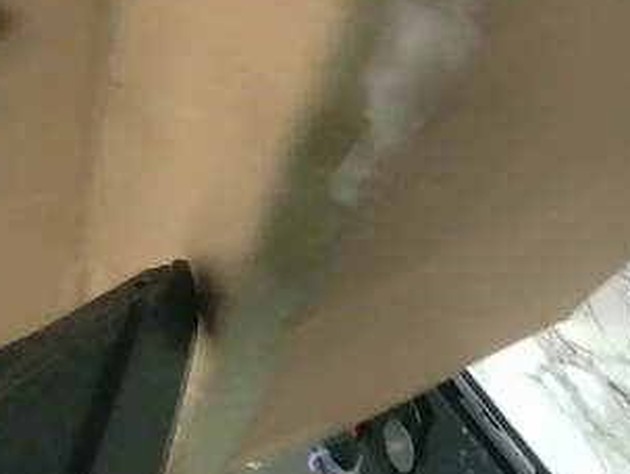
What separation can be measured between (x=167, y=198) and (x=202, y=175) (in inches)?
0.84

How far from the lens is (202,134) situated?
0.138 meters

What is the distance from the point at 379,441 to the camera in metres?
0.496

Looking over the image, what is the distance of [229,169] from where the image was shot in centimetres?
13.1

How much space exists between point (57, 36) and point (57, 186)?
0.156 feet

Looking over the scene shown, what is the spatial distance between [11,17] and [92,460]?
88 millimetres

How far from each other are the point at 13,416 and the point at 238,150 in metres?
0.049

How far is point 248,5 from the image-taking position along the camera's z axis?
11.3 centimetres

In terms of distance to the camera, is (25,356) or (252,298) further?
(252,298)

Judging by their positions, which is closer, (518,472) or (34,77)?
(34,77)

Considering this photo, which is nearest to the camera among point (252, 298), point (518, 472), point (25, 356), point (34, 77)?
point (25, 356)

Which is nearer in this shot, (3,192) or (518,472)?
(3,192)

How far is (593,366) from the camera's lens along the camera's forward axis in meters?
0.322

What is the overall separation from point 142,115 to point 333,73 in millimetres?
72

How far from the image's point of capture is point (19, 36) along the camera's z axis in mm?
164

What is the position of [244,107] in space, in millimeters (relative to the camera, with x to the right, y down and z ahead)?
(-10, -19, 121)

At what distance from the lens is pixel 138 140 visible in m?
0.169

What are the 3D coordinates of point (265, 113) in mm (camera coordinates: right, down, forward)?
(-7, -17, 116)

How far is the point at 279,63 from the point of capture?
108mm

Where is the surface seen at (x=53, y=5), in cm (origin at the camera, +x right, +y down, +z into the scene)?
(-4.9, -4.4, 15.9)

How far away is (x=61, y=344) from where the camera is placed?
114 millimetres

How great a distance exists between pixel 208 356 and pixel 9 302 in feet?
0.347

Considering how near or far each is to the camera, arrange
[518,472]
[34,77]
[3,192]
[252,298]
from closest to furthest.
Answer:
[252,298] → [34,77] → [3,192] → [518,472]
